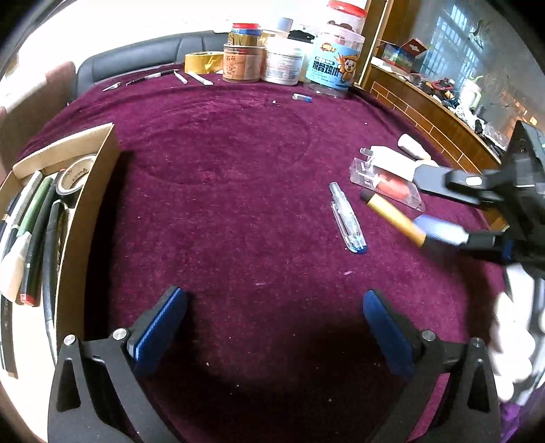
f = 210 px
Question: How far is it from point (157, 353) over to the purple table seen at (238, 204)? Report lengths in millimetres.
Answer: 118 millimetres.

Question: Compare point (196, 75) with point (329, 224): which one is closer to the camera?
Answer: Point (329, 224).

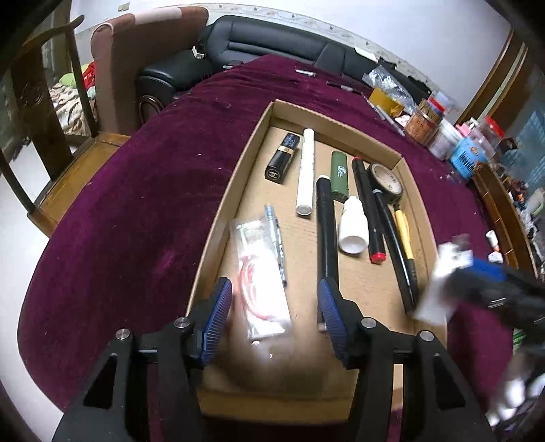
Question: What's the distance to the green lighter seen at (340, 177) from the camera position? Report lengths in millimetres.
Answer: 213 millimetres.

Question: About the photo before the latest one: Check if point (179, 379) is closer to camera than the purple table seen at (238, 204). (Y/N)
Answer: Y.

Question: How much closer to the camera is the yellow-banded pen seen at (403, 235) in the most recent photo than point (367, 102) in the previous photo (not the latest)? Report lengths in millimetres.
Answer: 158 millimetres.

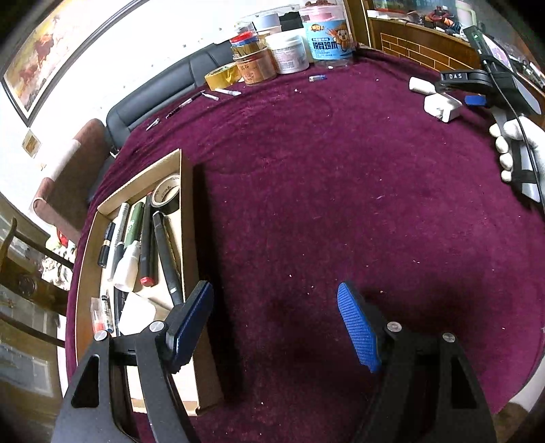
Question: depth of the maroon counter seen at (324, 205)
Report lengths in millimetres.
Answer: 188 millimetres.

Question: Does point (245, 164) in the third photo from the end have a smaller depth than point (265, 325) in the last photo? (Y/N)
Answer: N.

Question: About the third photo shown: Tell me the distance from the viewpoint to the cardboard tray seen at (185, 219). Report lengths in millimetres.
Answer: 191 millimetres.

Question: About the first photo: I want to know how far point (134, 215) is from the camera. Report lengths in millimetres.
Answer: 135 millimetres.

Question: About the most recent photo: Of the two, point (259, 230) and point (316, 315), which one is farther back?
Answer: Point (259, 230).

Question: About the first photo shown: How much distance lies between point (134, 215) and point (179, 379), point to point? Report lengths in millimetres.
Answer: 120 millimetres.

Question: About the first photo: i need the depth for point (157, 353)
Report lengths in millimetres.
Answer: 68 millimetres.

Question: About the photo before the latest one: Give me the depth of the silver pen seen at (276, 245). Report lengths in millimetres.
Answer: 155 millimetres.

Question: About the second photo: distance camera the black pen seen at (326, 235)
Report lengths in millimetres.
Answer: 167 millimetres.

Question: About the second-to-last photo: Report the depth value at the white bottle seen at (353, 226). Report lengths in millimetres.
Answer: 163 millimetres.

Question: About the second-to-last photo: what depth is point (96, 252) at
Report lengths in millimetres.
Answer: 115 millimetres.

